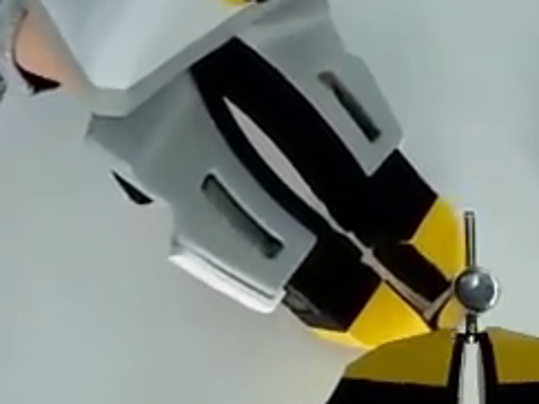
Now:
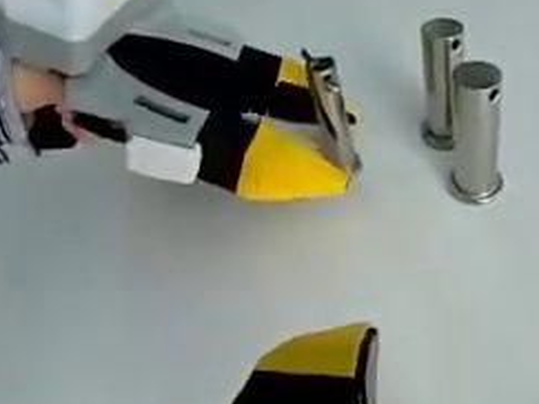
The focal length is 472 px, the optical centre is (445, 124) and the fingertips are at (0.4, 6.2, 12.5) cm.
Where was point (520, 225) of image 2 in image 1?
out of view
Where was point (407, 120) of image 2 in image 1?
out of view
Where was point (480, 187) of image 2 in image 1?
out of view
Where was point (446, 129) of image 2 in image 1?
out of view
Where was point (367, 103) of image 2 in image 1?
[521, 116]
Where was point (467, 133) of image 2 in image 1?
out of view
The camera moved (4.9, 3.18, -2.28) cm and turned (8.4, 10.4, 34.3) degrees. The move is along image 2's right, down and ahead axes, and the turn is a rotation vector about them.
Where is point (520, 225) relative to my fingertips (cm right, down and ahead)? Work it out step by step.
In image 1: out of view, so can't triangulate
Depth ~ 20.5 cm
Right of the camera = (x - centre x) * depth / focal length = (520 - 445) * 20.5 / 472 = 3.3 cm
Down from the camera = (y - centre y) * depth / focal length = (225 - 124) * 20.5 / 472 = 4.4 cm
Offset = (right, down, depth) - fingertips = (3.3, 4.4, 20.5) - (0.4, 6.2, 12.5) = (2.9, -1.8, 8.0) cm
If I closed now, would that point be between the fingertips? no
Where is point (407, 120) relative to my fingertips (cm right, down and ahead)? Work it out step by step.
In image 1: out of view, so can't triangulate
Depth ~ 26.2 cm
Right of the camera = (x - centre x) * depth / focal length = (407 - 445) * 26.2 / 472 = -2.1 cm
Down from the camera = (y - centre y) * depth / focal length = (120 - 124) * 26.2 / 472 = -0.2 cm
Offset = (right, down, depth) - fingertips = (-2.1, -0.2, 26.2) - (0.4, 6.2, 12.5) = (-2.5, -6.4, 13.7) cm
If I closed now, would that point be between the fingertips? no
